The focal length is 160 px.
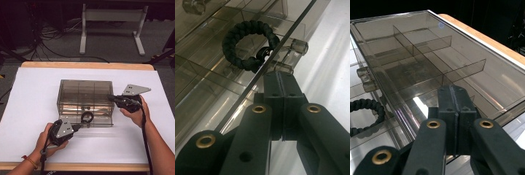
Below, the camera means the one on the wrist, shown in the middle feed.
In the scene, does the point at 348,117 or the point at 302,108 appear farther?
the point at 348,117

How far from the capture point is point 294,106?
7.7cm

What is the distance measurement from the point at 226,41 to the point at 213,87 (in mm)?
47

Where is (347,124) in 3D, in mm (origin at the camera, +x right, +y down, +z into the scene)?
(68, 30, 124)

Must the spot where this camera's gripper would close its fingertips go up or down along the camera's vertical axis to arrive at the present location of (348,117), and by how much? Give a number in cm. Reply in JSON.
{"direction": "down", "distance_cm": 2.3}

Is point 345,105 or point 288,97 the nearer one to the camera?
point 288,97

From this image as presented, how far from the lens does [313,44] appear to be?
18.6 centimetres

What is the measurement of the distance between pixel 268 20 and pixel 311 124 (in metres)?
0.161

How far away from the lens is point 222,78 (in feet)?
0.524

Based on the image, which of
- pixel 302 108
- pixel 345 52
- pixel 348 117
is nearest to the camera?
pixel 302 108

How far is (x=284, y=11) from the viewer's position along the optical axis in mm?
211

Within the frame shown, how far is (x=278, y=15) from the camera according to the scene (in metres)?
0.203

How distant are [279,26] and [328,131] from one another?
18.5 cm

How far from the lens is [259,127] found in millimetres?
61

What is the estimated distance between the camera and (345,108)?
132 mm

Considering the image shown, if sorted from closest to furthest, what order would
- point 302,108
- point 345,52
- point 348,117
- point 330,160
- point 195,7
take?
point 330,160, point 302,108, point 195,7, point 348,117, point 345,52

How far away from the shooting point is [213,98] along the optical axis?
0.159m

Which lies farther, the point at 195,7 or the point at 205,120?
the point at 205,120

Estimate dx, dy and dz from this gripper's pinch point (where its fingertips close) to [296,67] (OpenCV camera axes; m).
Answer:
(0.024, -0.024, 0.059)

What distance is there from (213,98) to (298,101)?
106 mm

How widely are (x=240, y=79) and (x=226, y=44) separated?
0.047 m

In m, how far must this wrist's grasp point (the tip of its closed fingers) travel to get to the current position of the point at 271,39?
0.043

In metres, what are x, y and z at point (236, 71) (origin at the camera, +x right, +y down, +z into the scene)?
(-0.027, -0.017, 0.167)

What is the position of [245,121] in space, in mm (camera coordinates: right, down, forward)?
(-7, 14, 66)

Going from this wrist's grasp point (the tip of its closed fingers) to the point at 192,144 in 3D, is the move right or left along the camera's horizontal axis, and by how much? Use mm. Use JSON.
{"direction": "left", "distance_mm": 38}

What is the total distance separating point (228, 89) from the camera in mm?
170
